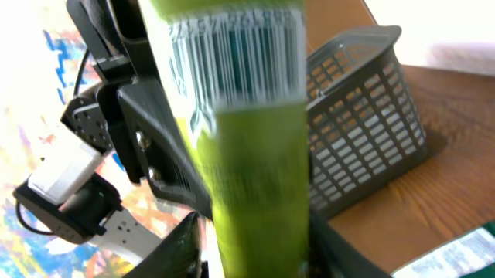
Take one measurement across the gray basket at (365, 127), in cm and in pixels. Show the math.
True span ≈ 36.4 cm
Edge pixels: (364, 28), (368, 194)
Span in pixels = √((368 - 364)² + (194 - 28)²) = 166 px
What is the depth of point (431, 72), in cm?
73.8
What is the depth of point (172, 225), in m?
1.134
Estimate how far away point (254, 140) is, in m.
0.061
